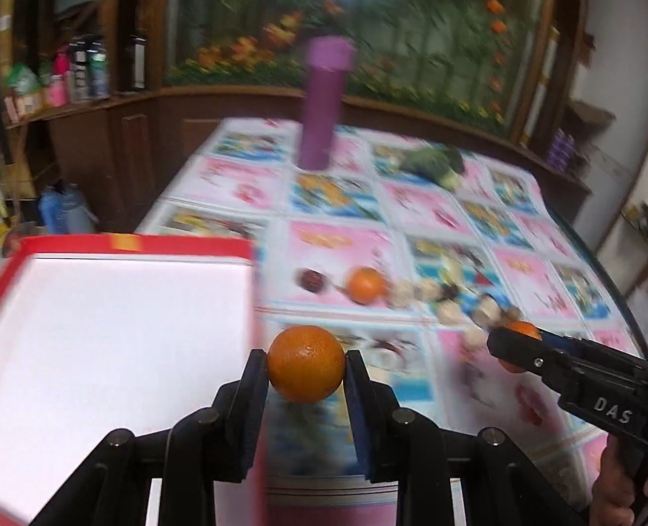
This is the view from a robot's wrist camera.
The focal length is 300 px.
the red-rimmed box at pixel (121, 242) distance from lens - 24.0 cm
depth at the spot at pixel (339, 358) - 11.3 cm
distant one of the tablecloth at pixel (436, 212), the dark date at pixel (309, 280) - the tablecloth
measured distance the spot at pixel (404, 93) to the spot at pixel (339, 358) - 144.8 cm
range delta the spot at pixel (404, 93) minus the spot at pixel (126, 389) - 107.1 cm
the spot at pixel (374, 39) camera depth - 109.1 cm
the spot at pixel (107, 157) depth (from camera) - 111.9 cm
